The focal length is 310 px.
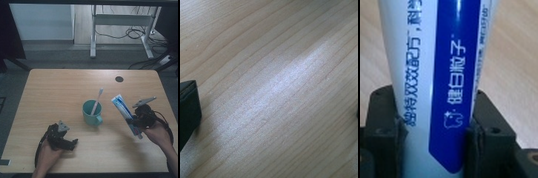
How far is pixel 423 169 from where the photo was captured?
0.082 m

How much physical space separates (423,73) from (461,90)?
0.010 m

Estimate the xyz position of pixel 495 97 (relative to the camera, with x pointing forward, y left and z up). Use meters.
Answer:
(0.201, -0.028, -0.005)

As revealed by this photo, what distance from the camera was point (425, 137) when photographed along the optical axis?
0.080 metres

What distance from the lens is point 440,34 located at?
0.071 metres

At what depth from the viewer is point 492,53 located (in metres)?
0.210

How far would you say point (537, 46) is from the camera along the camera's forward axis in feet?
0.706

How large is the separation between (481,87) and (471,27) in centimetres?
13.2

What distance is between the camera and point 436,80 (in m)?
0.075

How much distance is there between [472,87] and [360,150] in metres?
0.032

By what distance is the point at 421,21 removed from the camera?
0.071m

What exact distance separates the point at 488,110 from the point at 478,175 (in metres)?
0.020

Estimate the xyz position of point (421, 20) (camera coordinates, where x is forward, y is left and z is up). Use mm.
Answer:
(71, 7, 16)

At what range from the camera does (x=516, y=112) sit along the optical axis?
200 millimetres

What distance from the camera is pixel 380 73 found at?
198 millimetres

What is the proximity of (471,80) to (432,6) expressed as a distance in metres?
0.020

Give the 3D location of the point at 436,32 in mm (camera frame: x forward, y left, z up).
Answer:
(71, 3, 13)

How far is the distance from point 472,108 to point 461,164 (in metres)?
0.016
